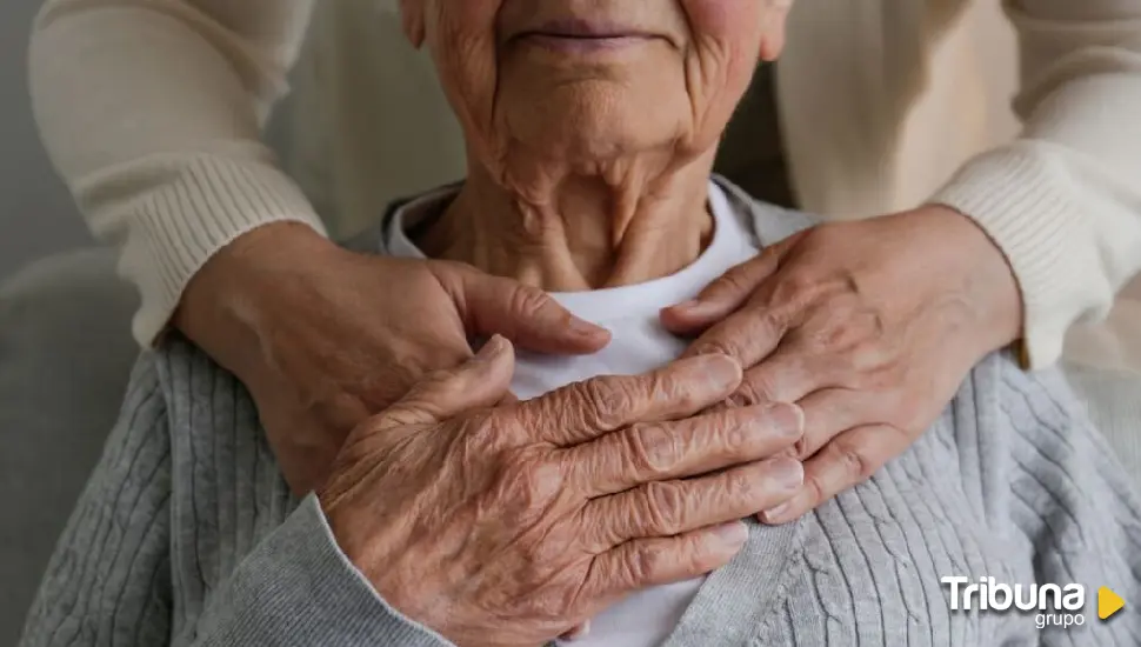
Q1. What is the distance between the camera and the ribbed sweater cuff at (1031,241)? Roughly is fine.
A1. 62 centimeters.

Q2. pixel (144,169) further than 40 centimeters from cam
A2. Yep.

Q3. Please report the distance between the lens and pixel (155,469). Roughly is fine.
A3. 62 centimeters.

